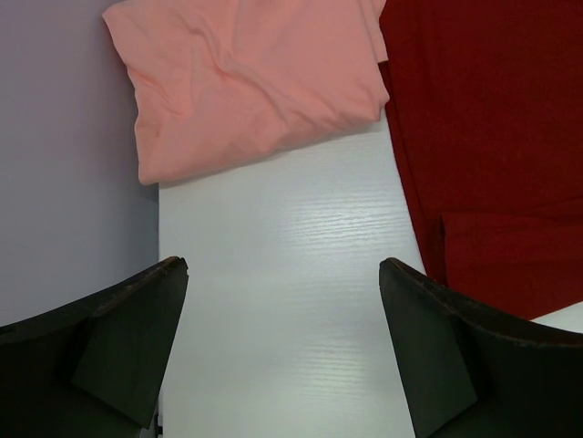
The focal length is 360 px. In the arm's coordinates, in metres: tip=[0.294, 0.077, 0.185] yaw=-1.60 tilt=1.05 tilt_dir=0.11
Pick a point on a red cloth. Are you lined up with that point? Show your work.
Red cloth: at (483, 77)
Going straight down, the gripper lands at: (335, 269)
Gap right in the picture ≈ 0.130 m
Gap up in the picture ≈ 0.161 m
Picture right, in the arm's axes = (cos(yaw), sin(yaw)) = (cos(-1.60), sin(-1.60)) = (-0.029, -1.000)
Picture up, in the arm's axes = (-sin(yaw), cos(yaw)) = (1.000, -0.029)
Move = gap right × picture right + gap up × picture up = 0.130 × (-0.029, -1.000) + 0.161 × (1.000, -0.029) = (0.157, -0.135) m
Goal = tip + move = (0.294, 0.077) + (0.157, -0.135) = (0.451, -0.058) m
Distance to move = √(0.157² + (-0.135)²) = 0.207 m
Lined up (within 0.02 m)? 0.207 ≥ 0.02, so no
